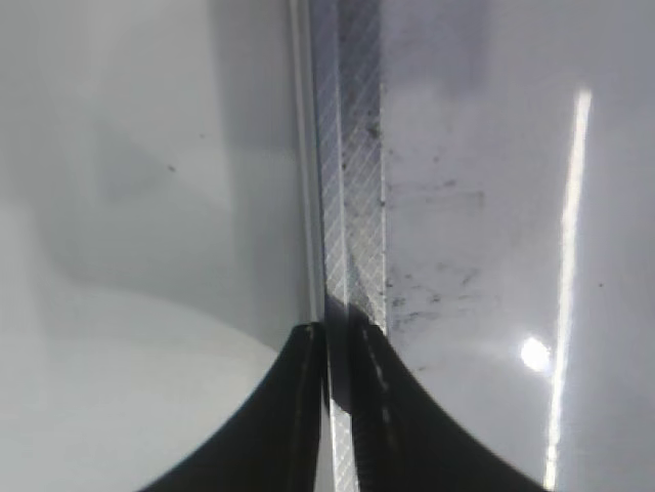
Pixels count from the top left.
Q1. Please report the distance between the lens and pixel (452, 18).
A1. ~10.1 centimeters

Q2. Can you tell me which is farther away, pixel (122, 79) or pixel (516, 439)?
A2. pixel (516, 439)

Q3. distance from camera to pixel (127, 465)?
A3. ~11.7 centimeters

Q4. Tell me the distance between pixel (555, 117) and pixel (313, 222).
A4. ~6.0 centimeters

